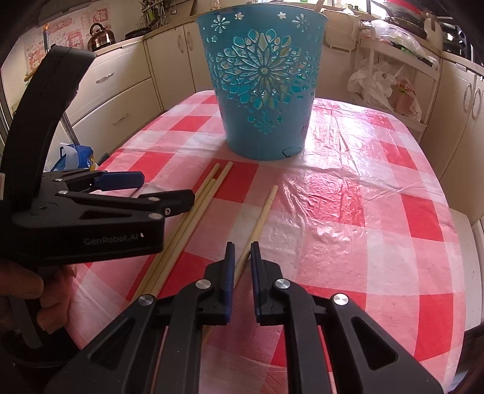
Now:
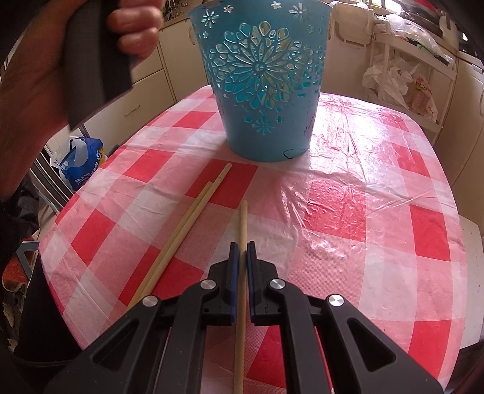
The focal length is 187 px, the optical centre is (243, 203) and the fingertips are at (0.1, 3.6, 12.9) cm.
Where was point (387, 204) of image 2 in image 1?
[380, 193]
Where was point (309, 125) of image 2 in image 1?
[305, 125]
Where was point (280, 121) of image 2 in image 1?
[281, 121]
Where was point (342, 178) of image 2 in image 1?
[337, 173]
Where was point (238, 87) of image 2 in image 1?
[243, 88]
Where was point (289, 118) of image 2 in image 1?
[288, 118]
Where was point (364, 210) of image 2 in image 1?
[360, 200]
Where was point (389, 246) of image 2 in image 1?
[386, 230]
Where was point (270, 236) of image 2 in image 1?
[278, 226]
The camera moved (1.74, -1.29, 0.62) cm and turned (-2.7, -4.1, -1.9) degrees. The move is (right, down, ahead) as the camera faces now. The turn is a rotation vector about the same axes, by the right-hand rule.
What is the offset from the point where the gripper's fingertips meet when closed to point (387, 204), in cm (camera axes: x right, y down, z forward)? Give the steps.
In image 1: (380, 193)
Lens distortion: large, but it mostly cancels out here
With the camera's turn undone = (380, 193) rotated by (2.7, 4.1, 1.9) degrees = (403, 188)
Shift in x = 403 − 387 = 16 px
Pixels from centre = 403 − 243 = 160 px
Depth = (focal length × move right − pixels from centre × move ahead) / shift = (187 × 1.74 − 160 × 0.62) / 16 = (325.38 − 99.2) / 16 = 226.18 / 16 = 14.1 cm
Right of the camera ≈ 14.1 cm
Down from the camera ≈ 0.1 cm
Offset = (right, down, depth) − fingertips = (14.1, 0.1, 14.1) − (0.1, 3.6, 12.9) = (14.0, -3.5, 1.2) cm
Between the fingers? no
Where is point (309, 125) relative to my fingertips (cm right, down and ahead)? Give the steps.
In image 1: (305, 125)
Lens distortion: large, but it mostly cancels out here
With the camera's turn undone = (305, 125) rotated by (2.7, 4.1, 1.9) degrees = (325, 115)
Shift in x = 325 − 309 = 16 px
Pixels from centre = 325 − 243 = 82 px
Depth = (focal length × move right − pixels from centre × move ahead) / shift = (187 × 1.74 − 82 × 0.62) / 16 = (325.38 − 50.84) / 16 = 274.54 / 16 = 17.2 cm
Right of the camera ≈ 6.7 cm
Down from the camera ≈ -8.0 cm
Offset = (right, down, depth) − fingertips = (6.7, -8.0, 17.2) − (0.1, 3.6, 12.9) = (6.6, -11.6, 4.3) cm
Between the fingers? no
